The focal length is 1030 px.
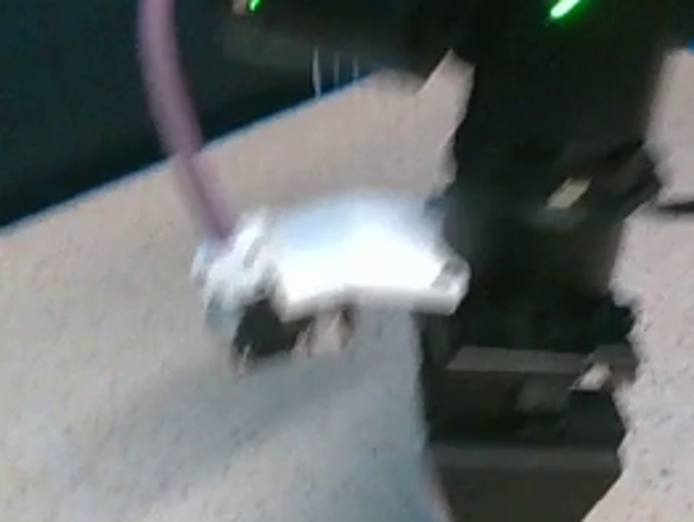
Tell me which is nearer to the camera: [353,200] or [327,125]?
[353,200]

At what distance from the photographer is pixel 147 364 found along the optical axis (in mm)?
533

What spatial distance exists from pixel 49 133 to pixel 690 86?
1.461 ft

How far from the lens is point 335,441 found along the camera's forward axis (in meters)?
0.469

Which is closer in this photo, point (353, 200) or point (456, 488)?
point (456, 488)

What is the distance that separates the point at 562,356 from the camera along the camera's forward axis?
285mm

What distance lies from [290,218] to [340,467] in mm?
166

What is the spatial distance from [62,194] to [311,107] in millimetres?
183

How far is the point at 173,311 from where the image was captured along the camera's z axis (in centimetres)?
57.0

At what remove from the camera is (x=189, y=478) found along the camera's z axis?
462mm

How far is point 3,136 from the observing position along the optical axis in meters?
0.668

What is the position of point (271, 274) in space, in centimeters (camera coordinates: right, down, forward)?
(-2.1, 0.4, 30.3)

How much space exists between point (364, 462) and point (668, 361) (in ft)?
0.505

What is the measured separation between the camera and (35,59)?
2.173ft

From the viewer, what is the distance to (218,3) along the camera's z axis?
0.949 feet

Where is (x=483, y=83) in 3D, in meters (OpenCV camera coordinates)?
(0.038, -0.049, 0.280)

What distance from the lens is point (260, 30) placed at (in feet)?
0.950

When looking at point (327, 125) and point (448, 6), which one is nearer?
point (448, 6)

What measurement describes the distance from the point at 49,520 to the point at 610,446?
256 mm

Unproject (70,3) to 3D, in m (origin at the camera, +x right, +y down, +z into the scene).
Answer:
(-0.169, -0.159, 0.661)

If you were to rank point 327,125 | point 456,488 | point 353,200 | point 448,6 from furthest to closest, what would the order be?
point 327,125 > point 353,200 > point 456,488 > point 448,6

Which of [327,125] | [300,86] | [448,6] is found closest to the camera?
[448,6]

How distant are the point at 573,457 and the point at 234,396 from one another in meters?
0.237
